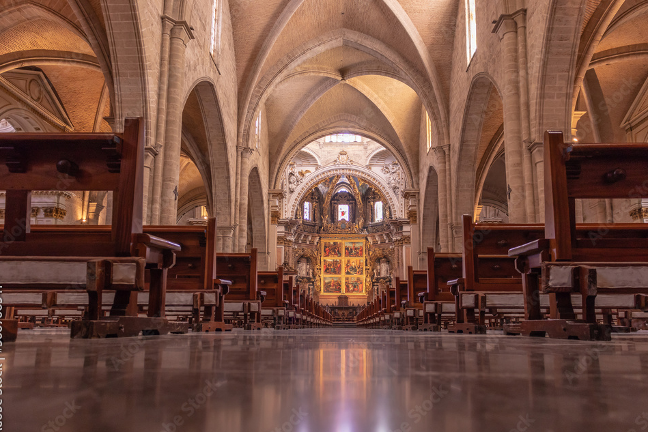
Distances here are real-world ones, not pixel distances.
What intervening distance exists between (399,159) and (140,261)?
19649 millimetres

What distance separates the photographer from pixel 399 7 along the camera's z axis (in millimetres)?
14836

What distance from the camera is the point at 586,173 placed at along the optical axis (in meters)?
3.67

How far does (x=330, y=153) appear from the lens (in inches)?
1126

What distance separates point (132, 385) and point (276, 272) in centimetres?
950

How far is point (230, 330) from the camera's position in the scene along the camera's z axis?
5.77 metres

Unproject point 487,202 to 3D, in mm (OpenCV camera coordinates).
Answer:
(7199, -602, 23305)

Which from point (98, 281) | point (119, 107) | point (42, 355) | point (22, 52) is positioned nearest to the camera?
point (42, 355)

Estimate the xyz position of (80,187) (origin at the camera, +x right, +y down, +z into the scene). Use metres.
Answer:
(-1.51, -0.18, 3.28)

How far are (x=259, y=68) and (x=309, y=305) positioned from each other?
7.58m

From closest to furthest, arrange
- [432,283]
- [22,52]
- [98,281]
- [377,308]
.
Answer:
[98,281], [432,283], [22,52], [377,308]

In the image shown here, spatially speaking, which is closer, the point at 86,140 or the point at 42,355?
the point at 42,355

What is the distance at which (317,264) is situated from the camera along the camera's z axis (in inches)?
1193

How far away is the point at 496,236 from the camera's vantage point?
5.73 meters

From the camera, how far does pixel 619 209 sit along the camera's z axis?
1410 cm

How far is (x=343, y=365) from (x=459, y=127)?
13.1 meters

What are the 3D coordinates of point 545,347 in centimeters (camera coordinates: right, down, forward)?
(100, 60, 238)

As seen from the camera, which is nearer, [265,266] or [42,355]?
[42,355]

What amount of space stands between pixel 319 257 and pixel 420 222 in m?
10.7

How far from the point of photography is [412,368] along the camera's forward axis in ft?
4.83

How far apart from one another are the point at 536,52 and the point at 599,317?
443 cm

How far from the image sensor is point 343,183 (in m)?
31.2

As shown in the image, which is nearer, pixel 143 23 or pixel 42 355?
pixel 42 355
